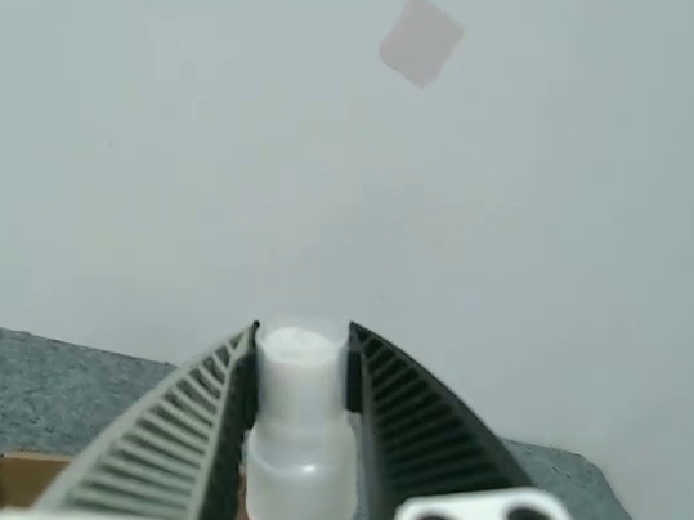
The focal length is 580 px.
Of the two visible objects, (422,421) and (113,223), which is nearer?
(422,421)

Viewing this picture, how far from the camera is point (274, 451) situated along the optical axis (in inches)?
5.11

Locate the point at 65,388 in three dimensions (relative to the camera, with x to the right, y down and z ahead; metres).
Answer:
(-0.234, 0.106, 0.484)

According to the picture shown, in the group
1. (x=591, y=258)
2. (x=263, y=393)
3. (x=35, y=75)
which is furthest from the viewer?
(x=591, y=258)

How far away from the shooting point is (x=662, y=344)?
735 millimetres

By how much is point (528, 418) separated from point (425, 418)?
2.326ft

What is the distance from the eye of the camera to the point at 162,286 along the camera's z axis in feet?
1.762

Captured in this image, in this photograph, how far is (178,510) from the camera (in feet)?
0.260

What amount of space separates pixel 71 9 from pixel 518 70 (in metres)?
0.366

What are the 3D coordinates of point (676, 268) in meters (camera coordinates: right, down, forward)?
(0.381, 0.010, 0.679)

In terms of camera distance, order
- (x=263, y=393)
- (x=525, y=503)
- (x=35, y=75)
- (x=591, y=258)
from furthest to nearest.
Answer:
(x=591, y=258), (x=35, y=75), (x=263, y=393), (x=525, y=503)

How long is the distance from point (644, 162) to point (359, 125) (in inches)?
12.19

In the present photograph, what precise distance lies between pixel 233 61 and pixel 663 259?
52.3cm

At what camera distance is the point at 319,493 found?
132 mm

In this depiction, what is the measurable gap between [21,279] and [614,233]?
1.931 feet

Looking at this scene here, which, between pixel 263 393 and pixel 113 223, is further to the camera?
pixel 113 223

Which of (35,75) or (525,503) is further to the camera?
(35,75)

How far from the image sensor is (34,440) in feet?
1.392

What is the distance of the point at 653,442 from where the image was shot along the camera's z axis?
0.756 metres

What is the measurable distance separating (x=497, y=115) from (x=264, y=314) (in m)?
0.293

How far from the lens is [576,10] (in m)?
0.511

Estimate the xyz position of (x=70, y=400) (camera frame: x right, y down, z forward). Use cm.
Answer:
(-22.5, 11.5, 47.4)

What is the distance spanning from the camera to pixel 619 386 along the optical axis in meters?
0.759
